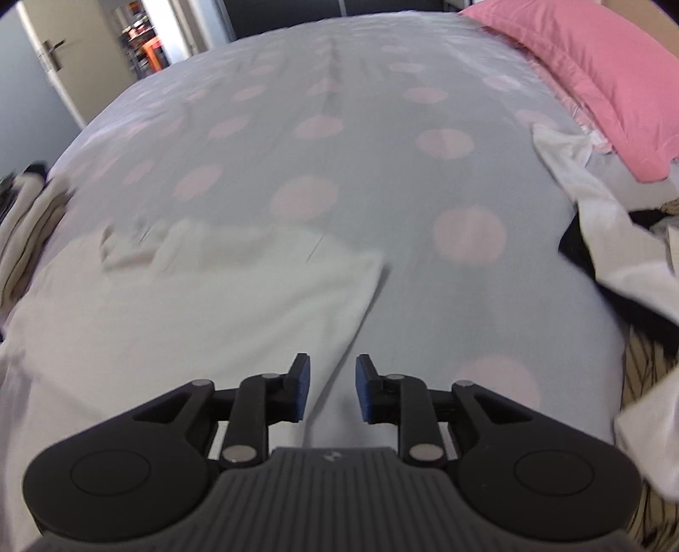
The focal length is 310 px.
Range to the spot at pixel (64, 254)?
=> Along the camera's viewing axis, the spot at pixel (64, 254) is 35.3 centimeters out.
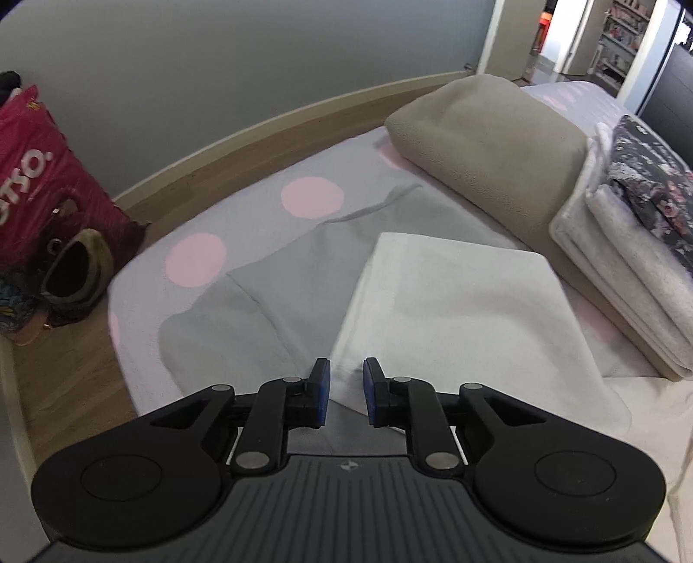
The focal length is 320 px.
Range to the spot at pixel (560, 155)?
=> Along the camera's viewing axis, the spot at pixel (560, 155) is 33.6 centimeters out.
